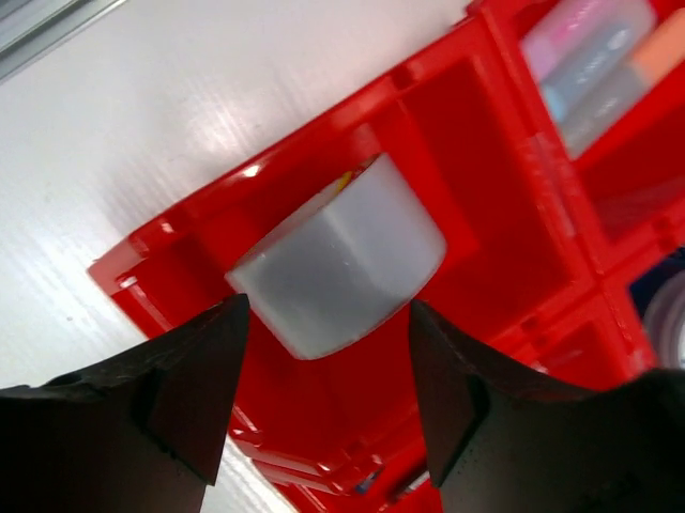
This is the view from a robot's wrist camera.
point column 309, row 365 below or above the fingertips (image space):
below
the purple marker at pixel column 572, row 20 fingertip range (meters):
0.197
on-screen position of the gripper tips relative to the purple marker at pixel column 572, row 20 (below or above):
below
